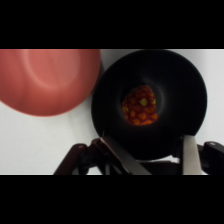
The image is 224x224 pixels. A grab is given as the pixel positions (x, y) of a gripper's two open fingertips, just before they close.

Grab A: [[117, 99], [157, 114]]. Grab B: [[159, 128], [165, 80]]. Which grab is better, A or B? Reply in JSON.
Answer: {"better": "A", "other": "misses"}

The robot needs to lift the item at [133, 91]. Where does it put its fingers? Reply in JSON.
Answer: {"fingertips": [[117, 108], [158, 102]]}

